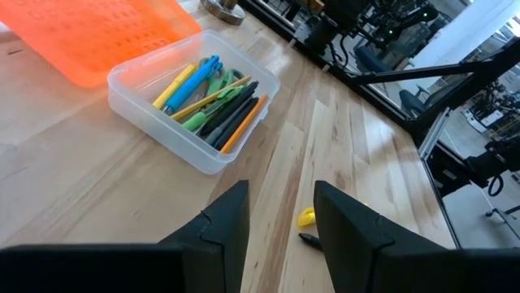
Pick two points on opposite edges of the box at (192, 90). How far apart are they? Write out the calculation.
Physical size ≈ 13.9 cm
Endpoints: (142, 55), (251, 132)
Size in the image = sqrt((251 - 142)^2 + (132 - 55)^2) = 133 px
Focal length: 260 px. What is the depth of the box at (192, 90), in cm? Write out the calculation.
Distance = focal length * physical size / size in the image = 260 * 13.9 / 133 = 27.2 cm
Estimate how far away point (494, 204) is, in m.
3.538
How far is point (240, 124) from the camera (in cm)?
31.4
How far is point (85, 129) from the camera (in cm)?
21.7
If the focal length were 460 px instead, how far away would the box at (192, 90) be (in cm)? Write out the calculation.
Distance = focal length * physical size / size in the image = 460 * 13.9 / 133 = 48.1 cm
